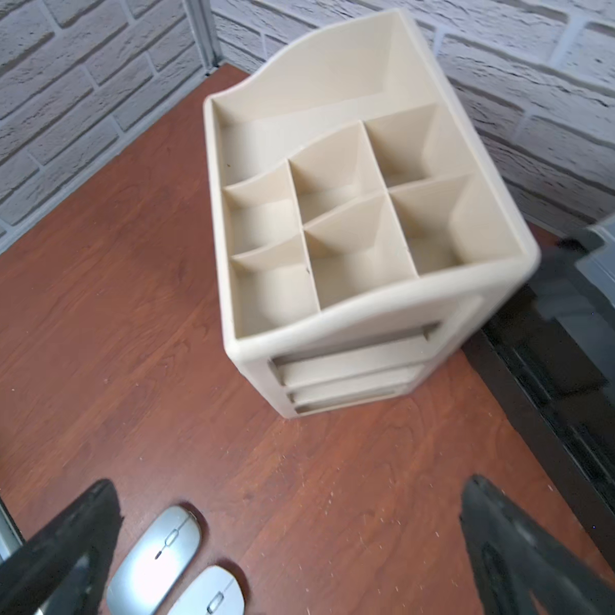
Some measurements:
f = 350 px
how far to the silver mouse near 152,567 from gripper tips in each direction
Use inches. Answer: 6.0 in left, 12.0 in down, 5.8 in forward
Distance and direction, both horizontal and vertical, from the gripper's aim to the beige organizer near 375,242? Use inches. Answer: 2.0 in right, 0.7 in up
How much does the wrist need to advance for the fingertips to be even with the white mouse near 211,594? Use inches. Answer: 4.9 in
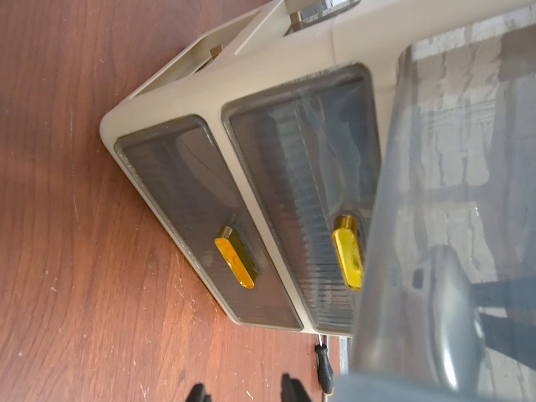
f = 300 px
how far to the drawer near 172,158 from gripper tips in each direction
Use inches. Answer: 1.6 in left, 1.7 in up, 3.7 in forward
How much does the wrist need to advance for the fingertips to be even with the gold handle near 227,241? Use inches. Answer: 3.8 in
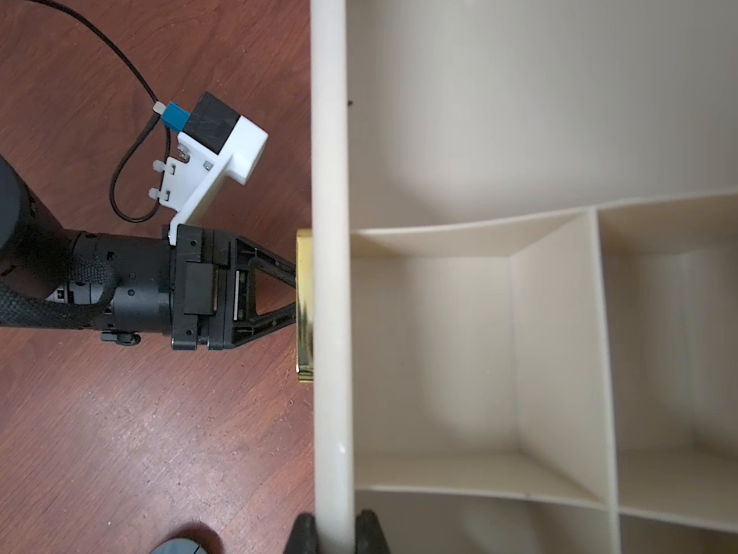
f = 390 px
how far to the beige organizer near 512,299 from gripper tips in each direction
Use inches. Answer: 2.2 in right, 1.3 in up, 2.3 in forward
